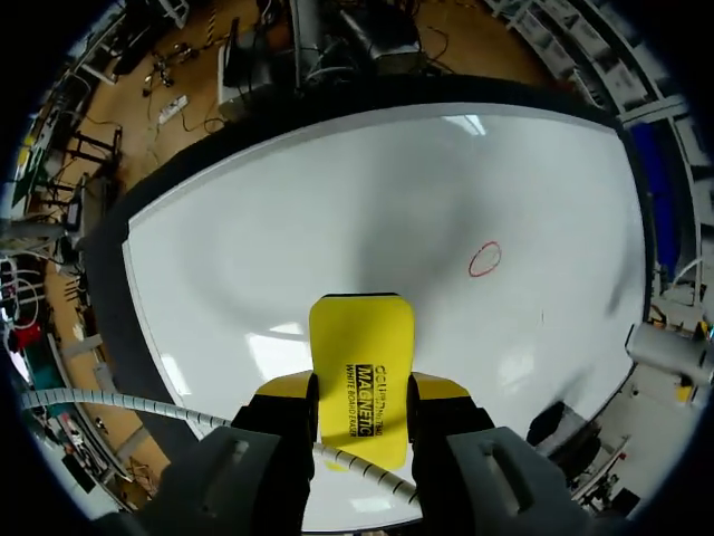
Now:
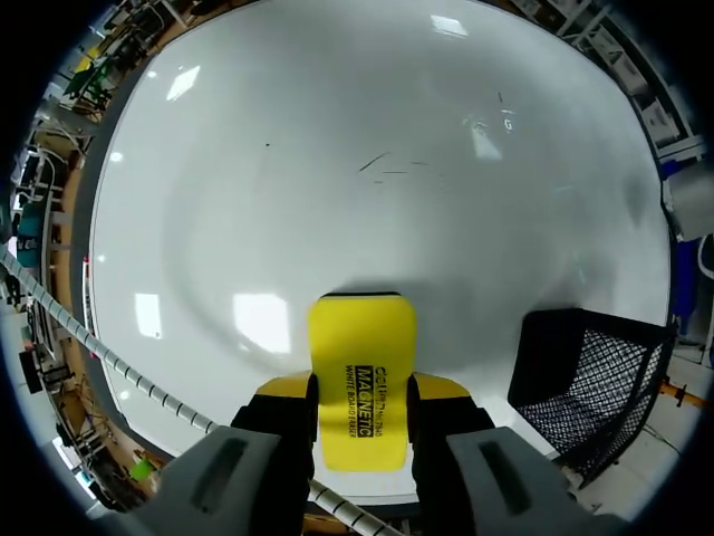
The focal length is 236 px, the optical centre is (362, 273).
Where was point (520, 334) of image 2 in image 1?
[531, 425]
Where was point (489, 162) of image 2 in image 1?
[526, 374]
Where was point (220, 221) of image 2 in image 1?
hidden
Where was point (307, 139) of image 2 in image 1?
hidden
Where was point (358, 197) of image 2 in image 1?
hidden
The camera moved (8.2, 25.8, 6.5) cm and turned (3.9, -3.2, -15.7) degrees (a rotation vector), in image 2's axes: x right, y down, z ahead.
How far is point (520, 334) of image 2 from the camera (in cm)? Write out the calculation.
Match in image 1: (531, 425)
Lens distortion: too large to triangulate
Depth ≈ 12.9 cm
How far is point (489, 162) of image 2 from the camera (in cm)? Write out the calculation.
Match in image 1: (526, 374)
Lens distortion: too large to triangulate
Depth ≈ 12.7 cm
